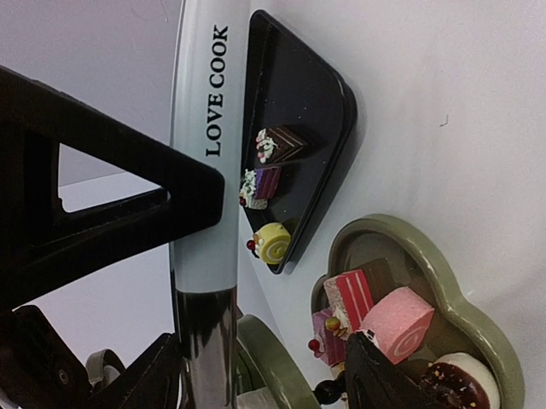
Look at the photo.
(1) After a vertical cut through the gripper's center, which piece, left or right, should I keep to get rid of the pink roll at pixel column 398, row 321?
Solution: left
(2) As the camera sees it, are both 'the gripper isn't left of the pink roll' and 'the pink roll isn't right of the gripper' true?
Solution: no
